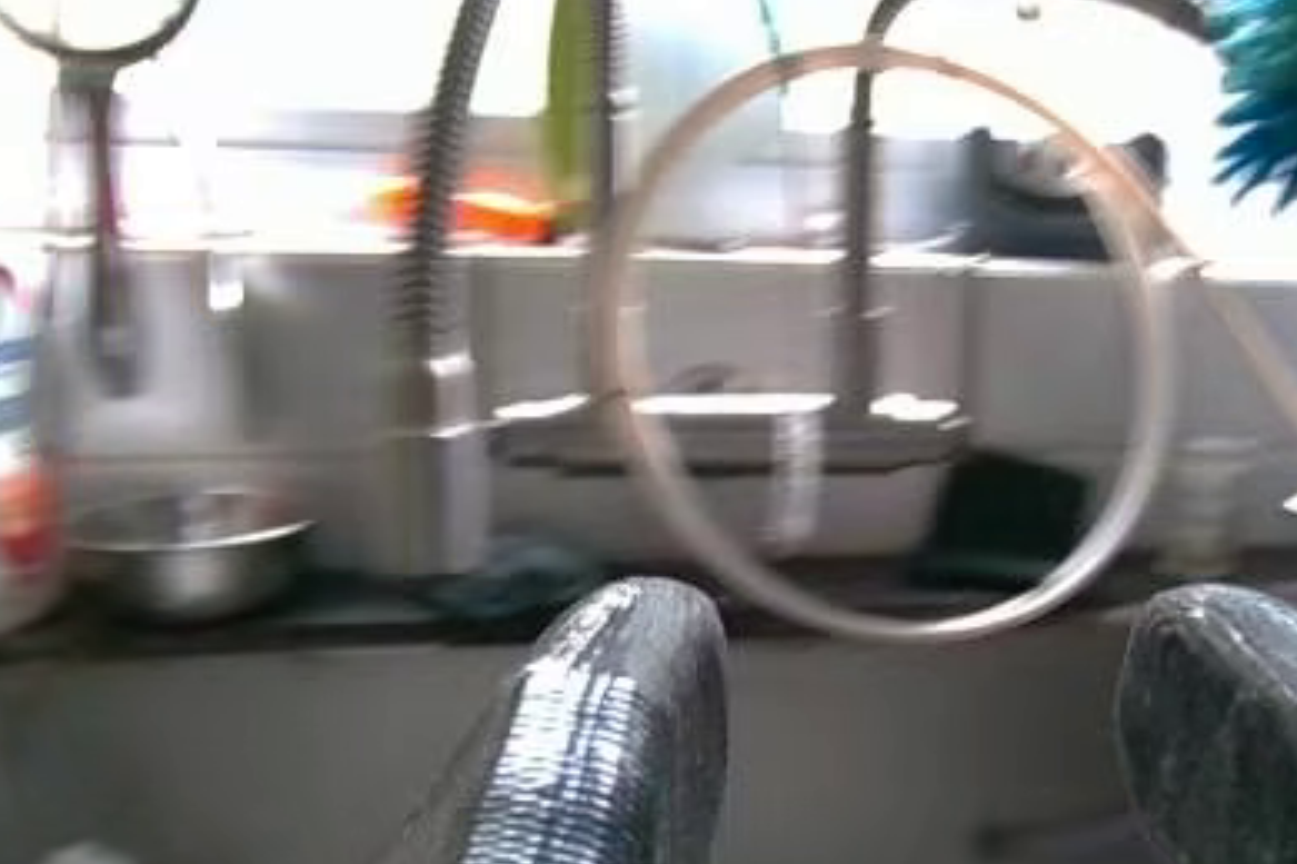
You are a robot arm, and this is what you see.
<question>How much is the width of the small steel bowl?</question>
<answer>0.079 meters</answer>
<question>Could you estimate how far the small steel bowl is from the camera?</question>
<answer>0.473 meters</answer>
